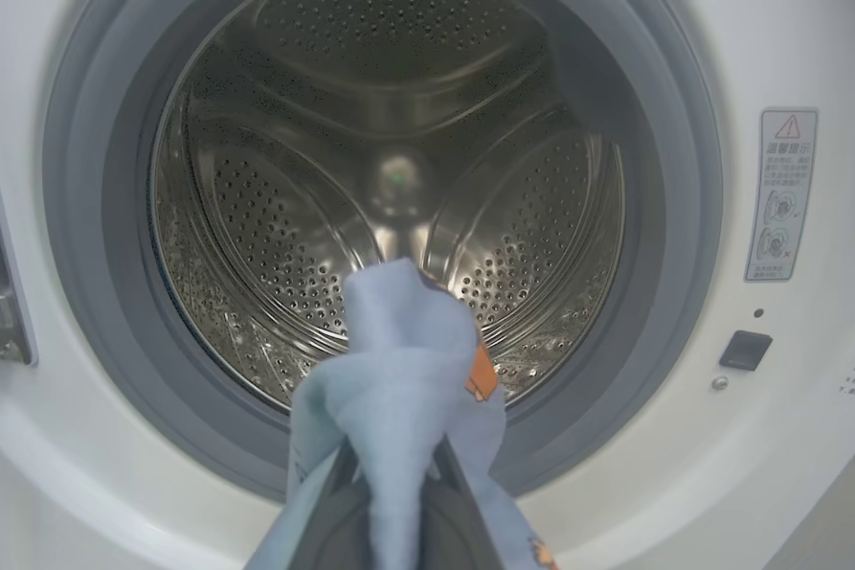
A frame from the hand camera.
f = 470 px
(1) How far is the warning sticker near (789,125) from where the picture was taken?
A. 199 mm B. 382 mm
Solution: A
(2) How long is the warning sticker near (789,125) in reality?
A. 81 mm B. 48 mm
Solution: A
